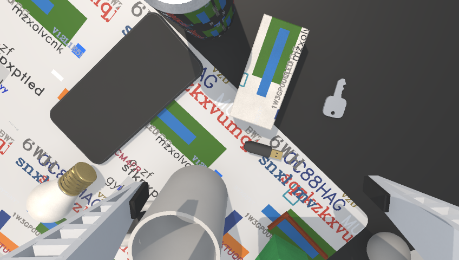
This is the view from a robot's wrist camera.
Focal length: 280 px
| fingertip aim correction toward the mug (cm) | left by 6.5 / down by 11.1 |
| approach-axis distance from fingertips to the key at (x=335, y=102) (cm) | 15.1 |
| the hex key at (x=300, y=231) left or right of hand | right |
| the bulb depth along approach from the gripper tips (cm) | 12.7 |
